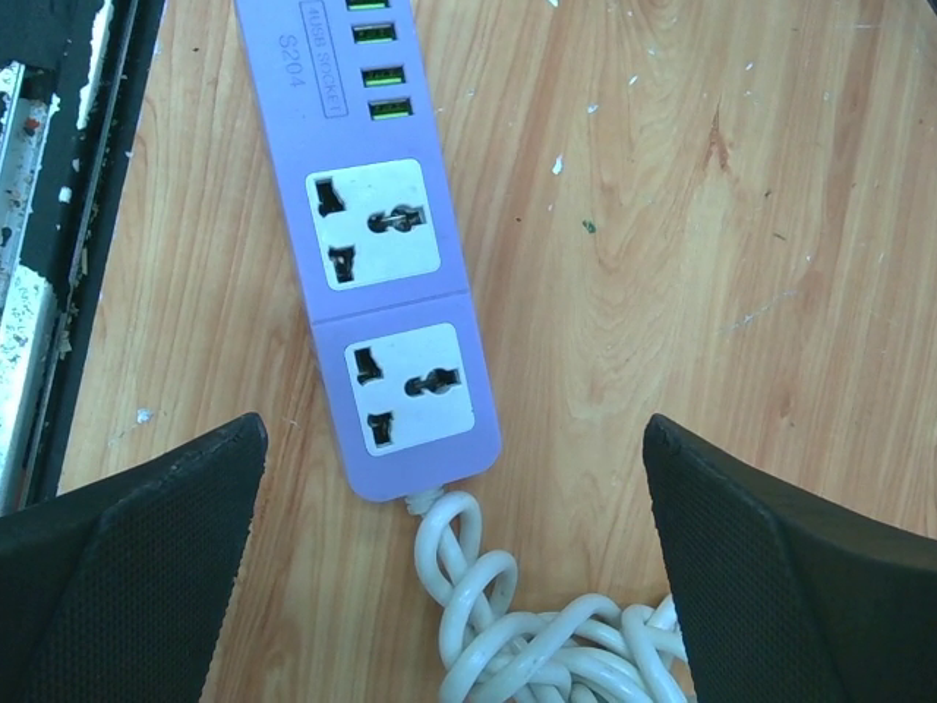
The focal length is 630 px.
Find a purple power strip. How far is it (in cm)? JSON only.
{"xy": [347, 113], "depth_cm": 17.9}
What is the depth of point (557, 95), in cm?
23.0
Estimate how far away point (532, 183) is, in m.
0.23
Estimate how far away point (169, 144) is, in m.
0.19
